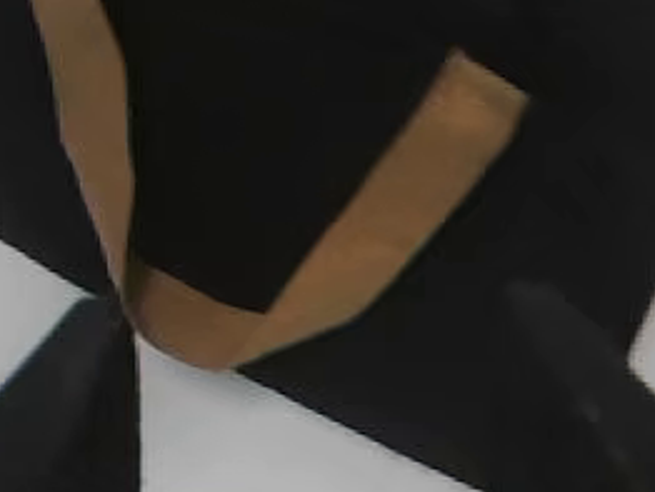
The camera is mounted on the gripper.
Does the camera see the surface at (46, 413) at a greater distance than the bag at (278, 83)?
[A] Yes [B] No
B
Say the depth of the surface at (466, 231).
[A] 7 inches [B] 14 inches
B
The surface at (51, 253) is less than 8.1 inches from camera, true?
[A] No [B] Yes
A
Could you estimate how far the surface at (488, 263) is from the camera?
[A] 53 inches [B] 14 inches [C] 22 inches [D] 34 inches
B
